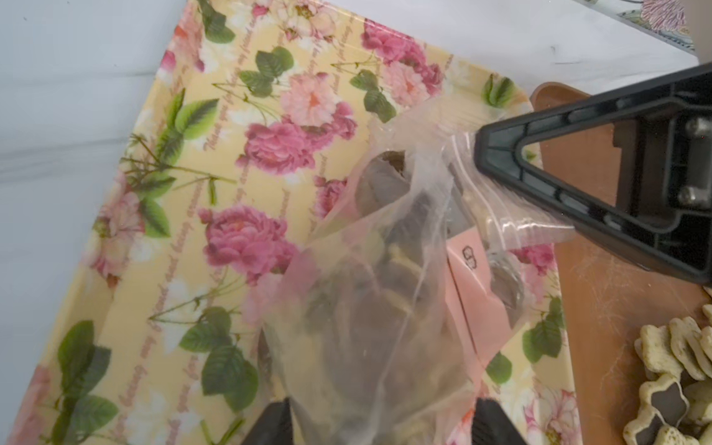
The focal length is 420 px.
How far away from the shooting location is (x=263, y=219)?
190 mm

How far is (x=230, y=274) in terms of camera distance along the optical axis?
0.178 metres

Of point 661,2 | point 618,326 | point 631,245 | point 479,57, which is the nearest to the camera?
point 631,245

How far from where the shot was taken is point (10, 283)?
0.156 metres

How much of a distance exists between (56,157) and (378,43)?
0.558ft

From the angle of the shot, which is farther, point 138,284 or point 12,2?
point 12,2

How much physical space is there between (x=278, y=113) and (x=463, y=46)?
0.154m

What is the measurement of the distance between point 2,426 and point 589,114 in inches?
8.26

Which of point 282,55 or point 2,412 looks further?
point 282,55

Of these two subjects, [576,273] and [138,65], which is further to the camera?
[576,273]

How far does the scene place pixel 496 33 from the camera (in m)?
0.309

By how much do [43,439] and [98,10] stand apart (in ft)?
0.562

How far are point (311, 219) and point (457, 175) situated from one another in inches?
3.14

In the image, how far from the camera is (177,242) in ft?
0.575

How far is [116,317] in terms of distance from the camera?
160 millimetres

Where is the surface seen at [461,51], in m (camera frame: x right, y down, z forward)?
(0.076, -0.115, 0.286)

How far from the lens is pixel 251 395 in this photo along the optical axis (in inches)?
6.50

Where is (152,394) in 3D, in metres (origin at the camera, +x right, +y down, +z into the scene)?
(-0.070, 0.055, 0.156)

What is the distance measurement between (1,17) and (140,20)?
0.174 feet

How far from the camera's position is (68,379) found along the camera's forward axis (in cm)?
14.5

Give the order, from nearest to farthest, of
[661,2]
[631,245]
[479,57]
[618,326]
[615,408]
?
[631,245] < [615,408] < [618,326] < [479,57] < [661,2]

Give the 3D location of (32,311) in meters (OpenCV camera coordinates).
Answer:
(-0.111, 0.028, 0.156)

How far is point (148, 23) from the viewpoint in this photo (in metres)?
0.210
